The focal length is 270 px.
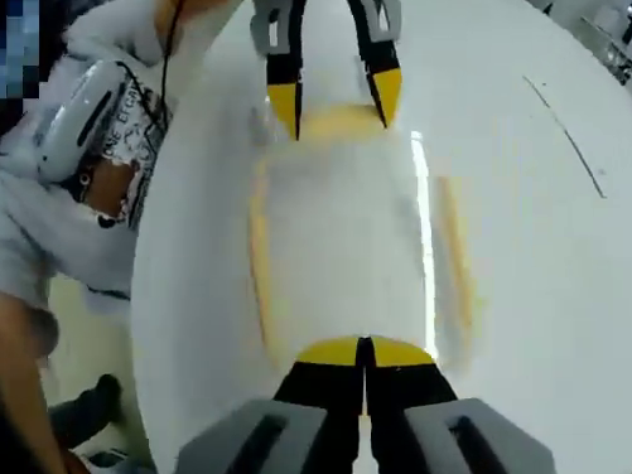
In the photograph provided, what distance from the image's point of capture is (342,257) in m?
0.20

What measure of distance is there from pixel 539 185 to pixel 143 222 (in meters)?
0.43

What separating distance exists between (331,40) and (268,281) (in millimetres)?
370

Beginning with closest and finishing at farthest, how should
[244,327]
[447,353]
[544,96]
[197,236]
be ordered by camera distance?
1. [447,353]
2. [244,327]
3. [197,236]
4. [544,96]

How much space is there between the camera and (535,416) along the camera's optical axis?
4.97 inches

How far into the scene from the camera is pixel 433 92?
0.27 metres

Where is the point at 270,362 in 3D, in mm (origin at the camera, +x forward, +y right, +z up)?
(180, -37, -92)

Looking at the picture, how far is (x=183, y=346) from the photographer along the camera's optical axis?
191 mm

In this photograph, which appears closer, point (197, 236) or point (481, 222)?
point (481, 222)

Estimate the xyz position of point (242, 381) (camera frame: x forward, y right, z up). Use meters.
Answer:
(0.177, -0.060, -0.109)

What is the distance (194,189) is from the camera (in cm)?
24.8

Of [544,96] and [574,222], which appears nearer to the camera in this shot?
[574,222]

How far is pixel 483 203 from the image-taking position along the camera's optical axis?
0.678 feet

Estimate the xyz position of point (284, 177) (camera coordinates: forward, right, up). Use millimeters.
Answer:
(240, -30, 54)

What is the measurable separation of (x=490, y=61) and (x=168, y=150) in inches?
19.73

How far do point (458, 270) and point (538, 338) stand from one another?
0.10m

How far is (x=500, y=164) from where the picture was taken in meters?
0.22

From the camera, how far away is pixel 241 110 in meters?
0.29

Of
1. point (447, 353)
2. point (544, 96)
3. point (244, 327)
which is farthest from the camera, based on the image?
point (544, 96)

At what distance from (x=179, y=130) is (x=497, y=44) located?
0.57 meters

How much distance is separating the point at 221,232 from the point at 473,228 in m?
0.22

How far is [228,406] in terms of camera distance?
170mm

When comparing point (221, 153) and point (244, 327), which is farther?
point (221, 153)
